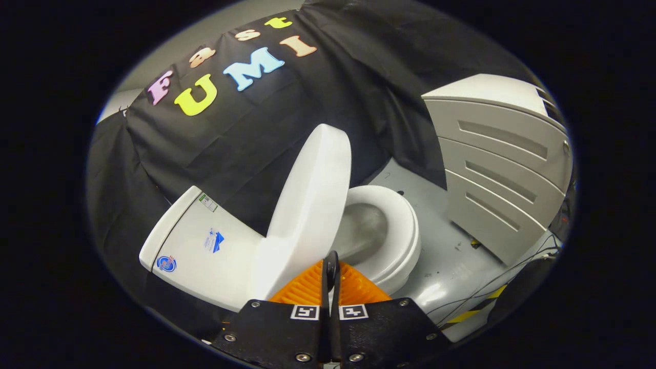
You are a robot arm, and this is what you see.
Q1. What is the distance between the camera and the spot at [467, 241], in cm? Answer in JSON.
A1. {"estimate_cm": 51.4}

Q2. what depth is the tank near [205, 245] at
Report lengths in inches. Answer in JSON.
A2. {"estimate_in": 11.1}

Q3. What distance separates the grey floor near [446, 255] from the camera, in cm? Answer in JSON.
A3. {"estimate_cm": 53.0}

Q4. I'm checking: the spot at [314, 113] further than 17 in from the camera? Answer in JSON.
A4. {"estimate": true}

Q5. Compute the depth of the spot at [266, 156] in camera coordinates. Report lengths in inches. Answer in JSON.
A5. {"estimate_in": 36.9}

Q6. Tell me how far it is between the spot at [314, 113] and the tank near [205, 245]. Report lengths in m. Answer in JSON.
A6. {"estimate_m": 0.964}

